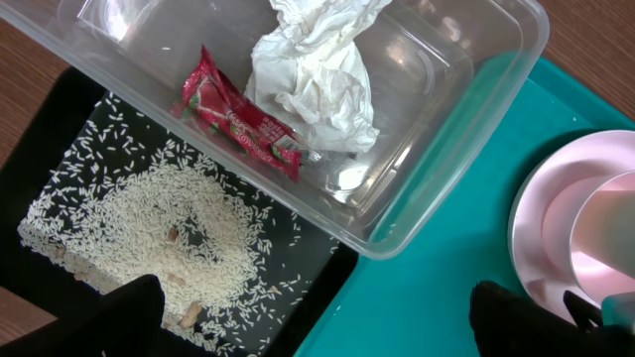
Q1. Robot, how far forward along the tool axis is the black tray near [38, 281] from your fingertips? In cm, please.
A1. That'd be 14.5 cm.

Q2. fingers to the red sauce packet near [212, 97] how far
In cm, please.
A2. About 20.7 cm straight-line.

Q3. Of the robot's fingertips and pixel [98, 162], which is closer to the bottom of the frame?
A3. The robot's fingertips are nearer the bottom of the frame than pixel [98, 162].

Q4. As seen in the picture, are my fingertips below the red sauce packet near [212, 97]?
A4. Yes.

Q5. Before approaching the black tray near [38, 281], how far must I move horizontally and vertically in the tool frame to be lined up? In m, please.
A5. You'd move 0.252 m left and 0.136 m down.

